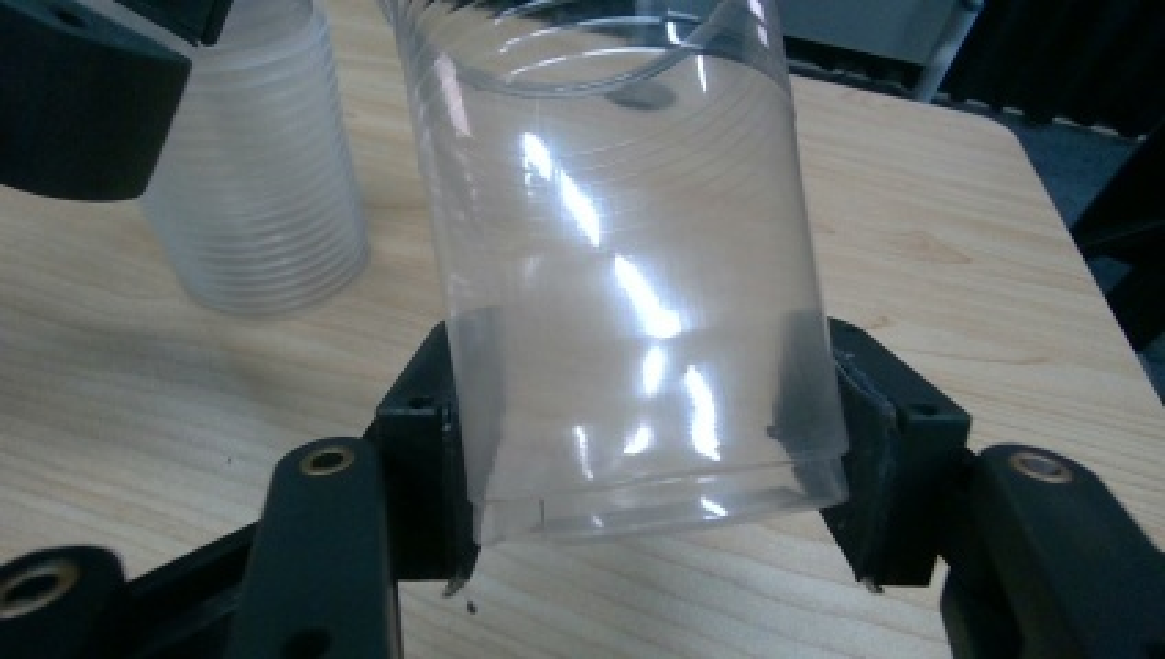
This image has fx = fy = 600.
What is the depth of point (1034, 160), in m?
1.700
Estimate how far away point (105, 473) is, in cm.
17.2
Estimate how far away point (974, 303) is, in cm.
27.0
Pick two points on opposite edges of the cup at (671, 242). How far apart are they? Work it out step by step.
Physical size ≈ 4.7 cm
Endpoints: (444, 279), (807, 221)
Size in pixels = sqrt((807 - 444)^2 + (279 - 221)^2) = 368 px
